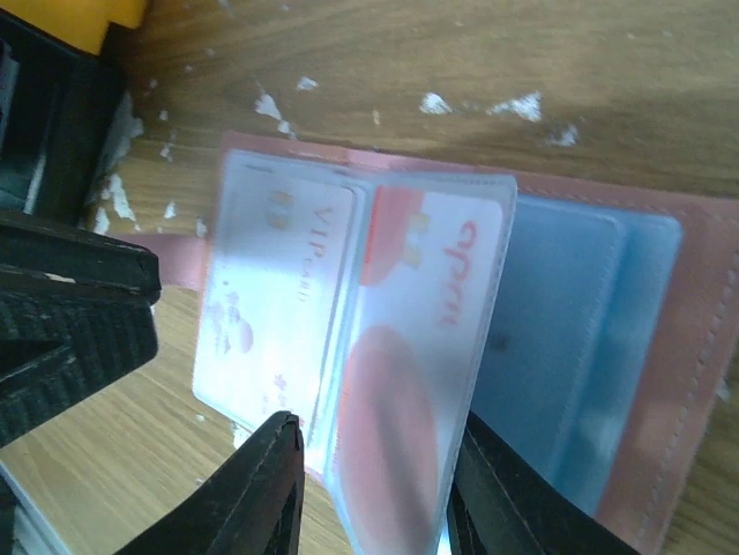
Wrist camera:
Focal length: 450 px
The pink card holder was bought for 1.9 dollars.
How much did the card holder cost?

The card holder cost 1.9 dollars.

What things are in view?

Pink card holder, plastic pockets, cards, black gripper, wooden surface

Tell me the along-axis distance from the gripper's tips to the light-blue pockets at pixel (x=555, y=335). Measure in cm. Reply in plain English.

That'd be 1.5 cm.

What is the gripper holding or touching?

A clear plastic card pocket

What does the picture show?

A black gripper is at an open pink card holder with clear plastic pockets, some with cards in them, on a worn wooden surface.

